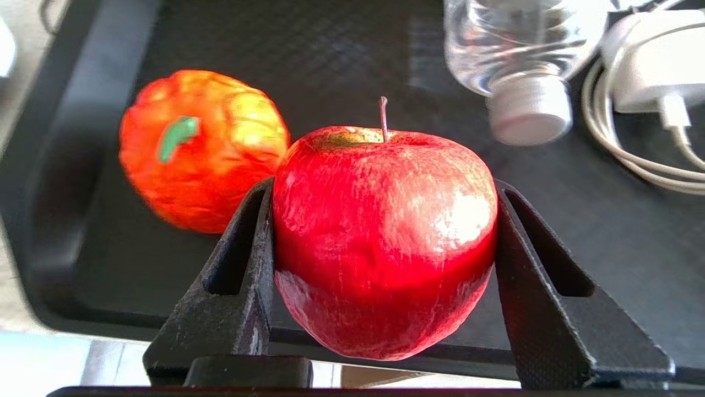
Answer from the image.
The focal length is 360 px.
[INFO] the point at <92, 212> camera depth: 23.4 centimeters
